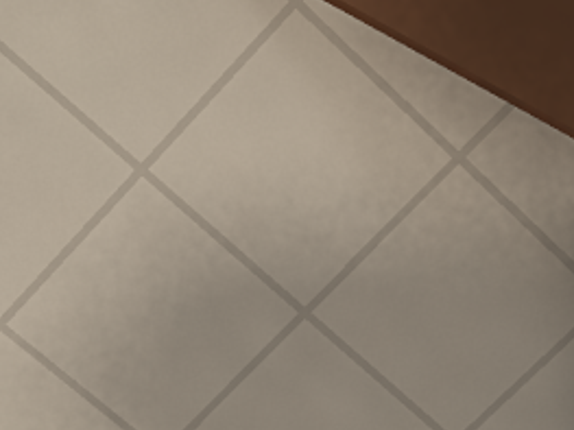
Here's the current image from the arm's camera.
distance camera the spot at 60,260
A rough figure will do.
0.25 meters.

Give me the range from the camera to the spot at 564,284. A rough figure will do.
0.26 meters.

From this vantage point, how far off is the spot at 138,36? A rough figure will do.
0.24 meters.

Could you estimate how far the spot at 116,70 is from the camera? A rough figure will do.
0.24 meters.

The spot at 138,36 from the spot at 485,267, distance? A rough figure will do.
0.08 meters.

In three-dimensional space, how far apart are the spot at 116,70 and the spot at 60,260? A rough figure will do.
0.04 meters.

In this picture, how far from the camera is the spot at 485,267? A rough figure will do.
0.25 meters.

